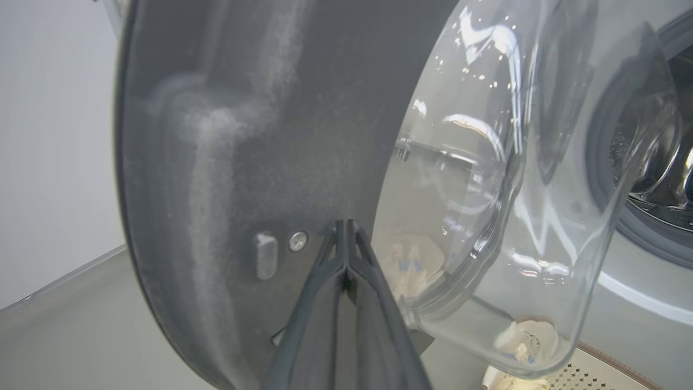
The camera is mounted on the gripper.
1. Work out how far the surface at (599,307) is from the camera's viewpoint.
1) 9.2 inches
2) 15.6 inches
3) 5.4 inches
2
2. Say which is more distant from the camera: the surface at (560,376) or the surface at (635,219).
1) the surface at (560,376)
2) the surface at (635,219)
1
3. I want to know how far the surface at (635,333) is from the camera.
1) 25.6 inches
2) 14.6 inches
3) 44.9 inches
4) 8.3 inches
2
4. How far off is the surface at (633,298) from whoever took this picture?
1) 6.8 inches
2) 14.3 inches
2
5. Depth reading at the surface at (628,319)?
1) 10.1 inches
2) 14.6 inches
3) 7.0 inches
2
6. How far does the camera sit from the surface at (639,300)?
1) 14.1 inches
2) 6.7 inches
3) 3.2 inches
1
